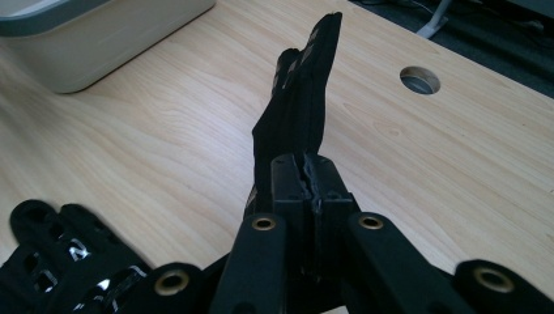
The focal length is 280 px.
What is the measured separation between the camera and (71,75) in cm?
27.6

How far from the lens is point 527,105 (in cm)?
34.0

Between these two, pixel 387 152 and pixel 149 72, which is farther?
pixel 149 72

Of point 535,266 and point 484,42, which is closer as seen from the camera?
point 535,266

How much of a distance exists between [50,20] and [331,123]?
26.4 cm

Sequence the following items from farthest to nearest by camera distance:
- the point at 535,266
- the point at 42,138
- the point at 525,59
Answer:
the point at 525,59 → the point at 42,138 → the point at 535,266

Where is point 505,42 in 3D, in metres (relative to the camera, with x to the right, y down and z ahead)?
(1.164, -0.585, 1.429)

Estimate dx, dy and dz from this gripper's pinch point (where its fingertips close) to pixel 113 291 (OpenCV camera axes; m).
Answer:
(-0.119, 0.082, 0.077)

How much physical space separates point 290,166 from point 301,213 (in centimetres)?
2.4

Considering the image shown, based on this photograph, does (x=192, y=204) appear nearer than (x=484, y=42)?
Yes

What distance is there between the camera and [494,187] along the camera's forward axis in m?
0.28

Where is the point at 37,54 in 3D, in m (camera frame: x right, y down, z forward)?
(-0.208, -0.090, 0.245)

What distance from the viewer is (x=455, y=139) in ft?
0.99

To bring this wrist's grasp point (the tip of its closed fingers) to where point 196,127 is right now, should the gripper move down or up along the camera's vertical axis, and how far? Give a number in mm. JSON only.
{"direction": "up", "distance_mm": 38}

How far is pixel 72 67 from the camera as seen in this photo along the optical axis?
0.891 ft

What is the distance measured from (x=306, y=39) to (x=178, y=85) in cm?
17.4

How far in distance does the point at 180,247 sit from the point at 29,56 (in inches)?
8.44

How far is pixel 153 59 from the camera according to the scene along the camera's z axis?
329mm

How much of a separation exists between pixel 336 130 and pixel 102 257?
232 mm

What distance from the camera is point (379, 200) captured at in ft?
0.85

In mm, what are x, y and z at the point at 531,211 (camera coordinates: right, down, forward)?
(240, 50, 265)

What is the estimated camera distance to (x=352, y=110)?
312 millimetres

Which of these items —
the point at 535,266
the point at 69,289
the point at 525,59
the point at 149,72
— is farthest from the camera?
the point at 525,59

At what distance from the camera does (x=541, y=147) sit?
1.006ft

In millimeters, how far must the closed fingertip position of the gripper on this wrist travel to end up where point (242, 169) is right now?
156

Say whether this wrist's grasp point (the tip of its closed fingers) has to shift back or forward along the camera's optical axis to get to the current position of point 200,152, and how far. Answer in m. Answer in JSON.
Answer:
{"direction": "forward", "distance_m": 0.157}

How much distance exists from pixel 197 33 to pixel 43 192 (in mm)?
244
